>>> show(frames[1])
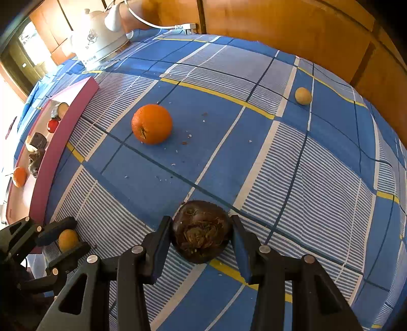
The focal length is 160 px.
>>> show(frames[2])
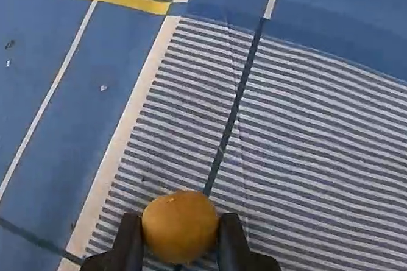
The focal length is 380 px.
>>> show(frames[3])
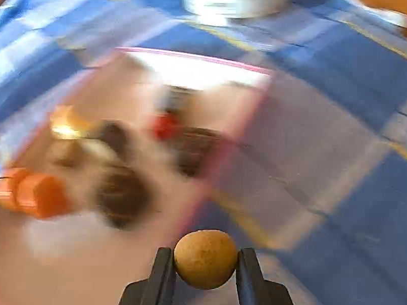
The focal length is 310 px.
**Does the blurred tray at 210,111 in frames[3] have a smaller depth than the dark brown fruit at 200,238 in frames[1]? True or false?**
false

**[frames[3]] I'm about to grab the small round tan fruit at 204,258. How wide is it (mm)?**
about 24 millimeters

